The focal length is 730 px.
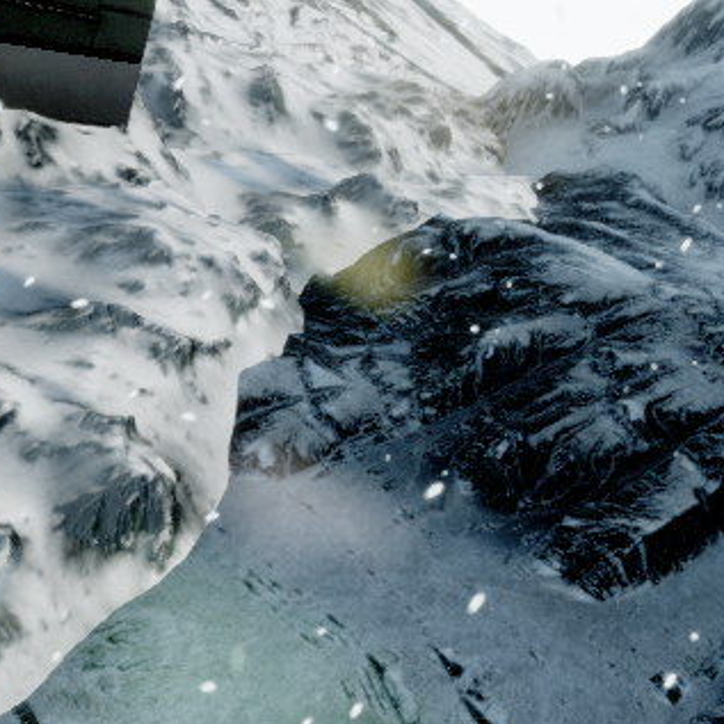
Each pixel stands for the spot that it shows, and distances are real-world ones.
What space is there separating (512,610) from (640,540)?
1012 millimetres

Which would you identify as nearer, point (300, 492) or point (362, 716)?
point (362, 716)

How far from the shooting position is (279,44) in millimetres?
16986

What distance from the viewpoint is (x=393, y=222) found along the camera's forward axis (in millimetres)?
9627

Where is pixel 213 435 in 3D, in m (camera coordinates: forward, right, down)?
(5.31, -1.09, 0.54)

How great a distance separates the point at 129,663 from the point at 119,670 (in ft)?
0.19

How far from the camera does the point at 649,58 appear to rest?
75.6ft

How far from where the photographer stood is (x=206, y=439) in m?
5.23

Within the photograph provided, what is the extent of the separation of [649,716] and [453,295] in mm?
4196

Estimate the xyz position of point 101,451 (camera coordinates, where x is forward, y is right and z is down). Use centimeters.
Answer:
(415, -150, 51)

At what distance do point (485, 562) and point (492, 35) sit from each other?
146 ft

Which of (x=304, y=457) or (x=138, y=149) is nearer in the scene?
(x=304, y=457)

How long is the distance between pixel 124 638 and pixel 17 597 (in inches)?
24.2

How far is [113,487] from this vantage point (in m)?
4.04

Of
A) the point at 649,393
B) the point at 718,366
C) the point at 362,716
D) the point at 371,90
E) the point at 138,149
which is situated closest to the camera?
the point at 362,716

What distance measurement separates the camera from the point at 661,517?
202 inches

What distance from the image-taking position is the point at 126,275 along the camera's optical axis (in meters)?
5.86

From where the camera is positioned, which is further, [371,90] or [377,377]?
[371,90]

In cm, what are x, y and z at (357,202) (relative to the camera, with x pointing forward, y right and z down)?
(968, -8, -211)

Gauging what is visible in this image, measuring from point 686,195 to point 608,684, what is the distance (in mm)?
16055

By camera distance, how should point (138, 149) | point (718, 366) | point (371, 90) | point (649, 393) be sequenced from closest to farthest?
point (649, 393) → point (718, 366) → point (138, 149) → point (371, 90)

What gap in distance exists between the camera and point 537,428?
5.71 metres

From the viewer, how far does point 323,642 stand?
4.16m
